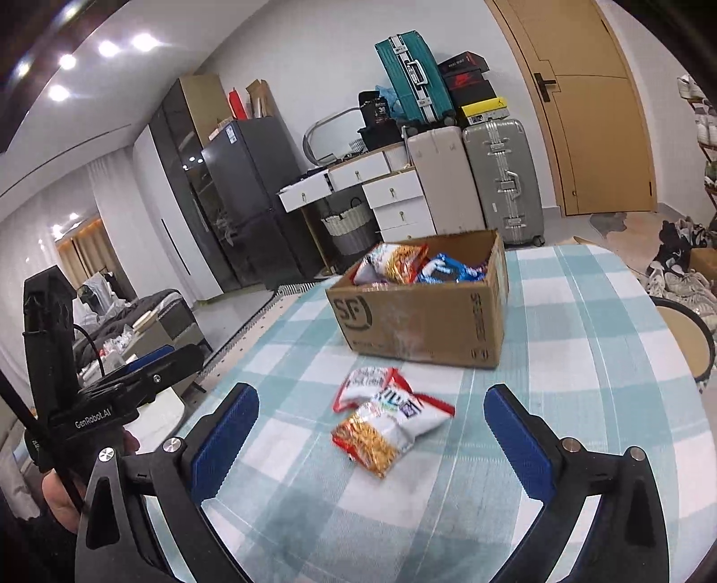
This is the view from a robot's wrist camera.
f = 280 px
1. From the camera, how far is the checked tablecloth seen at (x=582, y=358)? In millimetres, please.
243 mm
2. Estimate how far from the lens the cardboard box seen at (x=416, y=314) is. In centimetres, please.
30.0 cm
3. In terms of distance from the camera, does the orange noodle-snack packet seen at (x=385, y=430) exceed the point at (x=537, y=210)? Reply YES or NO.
NO
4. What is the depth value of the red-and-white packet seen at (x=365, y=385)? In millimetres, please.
310 mm
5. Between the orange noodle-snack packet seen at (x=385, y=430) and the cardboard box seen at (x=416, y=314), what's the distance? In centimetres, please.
13.0 cm
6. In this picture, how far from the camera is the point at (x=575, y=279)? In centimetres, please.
36.1 cm
